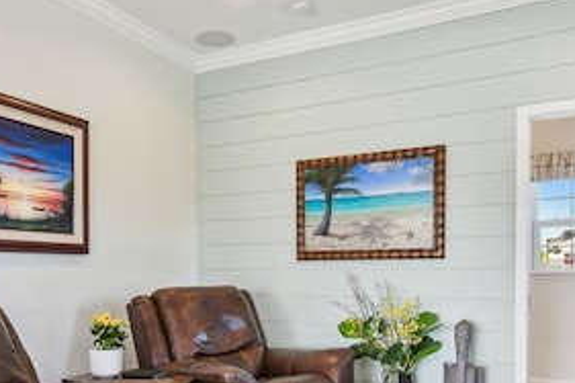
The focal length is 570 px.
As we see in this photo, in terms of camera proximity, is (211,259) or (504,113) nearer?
(504,113)

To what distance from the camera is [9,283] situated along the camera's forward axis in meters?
2.88

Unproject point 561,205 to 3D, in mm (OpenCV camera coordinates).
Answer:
(2432, 172, 5369)

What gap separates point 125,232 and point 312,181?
1.38 m

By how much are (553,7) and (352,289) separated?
6.87 ft

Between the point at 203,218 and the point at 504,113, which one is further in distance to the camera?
the point at 203,218

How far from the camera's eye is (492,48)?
151 inches

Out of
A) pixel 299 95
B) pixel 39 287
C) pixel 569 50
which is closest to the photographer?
pixel 39 287

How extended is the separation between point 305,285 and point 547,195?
262cm

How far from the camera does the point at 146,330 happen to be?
3.05m

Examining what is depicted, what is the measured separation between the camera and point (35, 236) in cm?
304

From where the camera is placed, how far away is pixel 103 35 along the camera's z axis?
3762 millimetres

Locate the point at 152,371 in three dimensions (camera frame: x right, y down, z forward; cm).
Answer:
(-70, 93, 278)

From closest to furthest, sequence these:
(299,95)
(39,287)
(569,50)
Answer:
(39,287) → (569,50) → (299,95)

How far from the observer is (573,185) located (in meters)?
5.34

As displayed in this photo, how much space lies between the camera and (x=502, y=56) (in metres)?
3.81

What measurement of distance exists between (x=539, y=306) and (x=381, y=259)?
2207 mm

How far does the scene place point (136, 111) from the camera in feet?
13.1

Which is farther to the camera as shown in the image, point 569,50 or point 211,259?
point 211,259

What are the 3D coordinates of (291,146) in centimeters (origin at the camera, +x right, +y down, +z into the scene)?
(1, -31, 434)

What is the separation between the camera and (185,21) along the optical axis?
400 centimetres

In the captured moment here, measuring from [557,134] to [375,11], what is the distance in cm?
239

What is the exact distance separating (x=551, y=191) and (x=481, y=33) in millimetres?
2174
